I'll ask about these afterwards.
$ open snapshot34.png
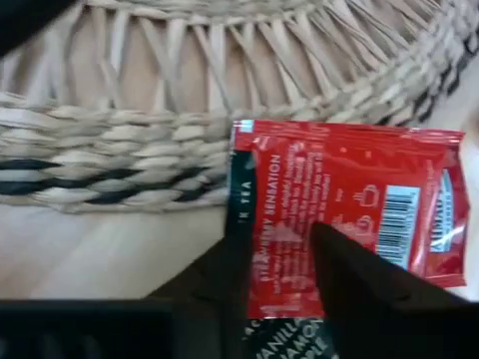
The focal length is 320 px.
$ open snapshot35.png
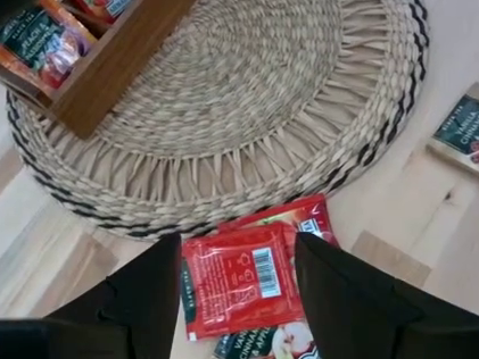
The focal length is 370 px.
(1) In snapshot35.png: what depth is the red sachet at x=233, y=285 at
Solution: about 239 millimeters
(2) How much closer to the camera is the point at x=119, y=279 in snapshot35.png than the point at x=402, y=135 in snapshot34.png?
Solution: 45 millimeters
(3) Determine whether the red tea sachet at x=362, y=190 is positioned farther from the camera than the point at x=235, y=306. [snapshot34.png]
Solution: yes
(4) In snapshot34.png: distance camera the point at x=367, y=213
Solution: about 113 millimeters
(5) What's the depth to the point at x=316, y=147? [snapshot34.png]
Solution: about 112 millimeters
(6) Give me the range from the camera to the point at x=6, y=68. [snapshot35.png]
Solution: about 262 millimeters
